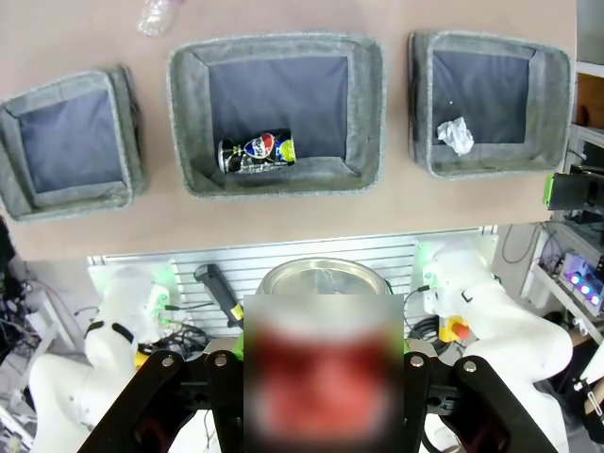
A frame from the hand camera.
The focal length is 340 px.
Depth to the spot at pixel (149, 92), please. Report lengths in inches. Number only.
18.3

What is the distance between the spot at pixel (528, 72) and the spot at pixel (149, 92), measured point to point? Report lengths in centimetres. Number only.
64.1

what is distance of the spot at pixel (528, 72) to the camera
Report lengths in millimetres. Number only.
474

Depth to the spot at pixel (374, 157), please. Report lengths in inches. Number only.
19.0

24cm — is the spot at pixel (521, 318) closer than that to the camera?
nope

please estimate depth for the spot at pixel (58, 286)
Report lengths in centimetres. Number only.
164.2

